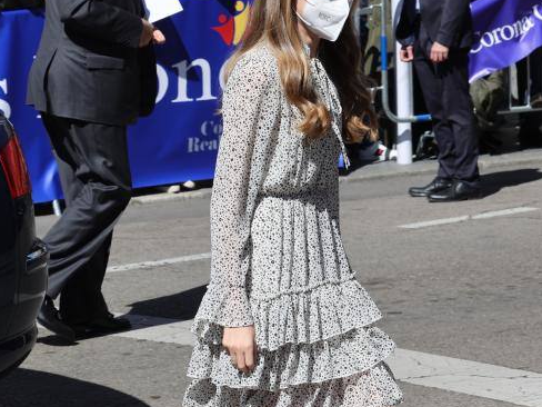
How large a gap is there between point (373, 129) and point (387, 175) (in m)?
8.15

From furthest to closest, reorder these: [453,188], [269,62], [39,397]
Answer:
[453,188] → [39,397] → [269,62]

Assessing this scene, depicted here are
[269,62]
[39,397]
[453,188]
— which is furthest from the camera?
[453,188]

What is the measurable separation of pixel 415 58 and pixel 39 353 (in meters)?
4.98

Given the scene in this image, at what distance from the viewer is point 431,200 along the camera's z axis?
35.2 feet

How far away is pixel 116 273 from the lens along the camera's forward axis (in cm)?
853

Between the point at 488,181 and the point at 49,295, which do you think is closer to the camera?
the point at 49,295

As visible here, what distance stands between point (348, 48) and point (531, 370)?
2428mm

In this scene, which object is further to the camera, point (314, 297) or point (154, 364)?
point (154, 364)

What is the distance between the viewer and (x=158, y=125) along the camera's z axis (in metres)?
11.4

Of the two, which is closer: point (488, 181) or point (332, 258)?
point (332, 258)

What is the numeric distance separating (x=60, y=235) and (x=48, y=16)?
972 millimetres

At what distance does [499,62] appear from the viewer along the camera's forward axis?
12.6 m

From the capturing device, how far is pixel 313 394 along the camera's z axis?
377cm

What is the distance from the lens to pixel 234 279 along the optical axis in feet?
12.1

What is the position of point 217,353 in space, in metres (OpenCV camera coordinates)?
(-0.13, 0.36, 3.77)

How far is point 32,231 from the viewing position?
5.21 meters

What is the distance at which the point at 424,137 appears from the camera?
12.9m

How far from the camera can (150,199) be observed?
1130cm

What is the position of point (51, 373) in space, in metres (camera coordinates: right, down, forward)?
(-0.89, 0.69, 6.36)

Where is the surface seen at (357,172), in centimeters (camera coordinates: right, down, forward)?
(68, -24, 1219)

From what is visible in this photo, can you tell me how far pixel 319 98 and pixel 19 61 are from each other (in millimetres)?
7115

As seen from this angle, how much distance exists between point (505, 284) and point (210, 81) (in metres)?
4.40
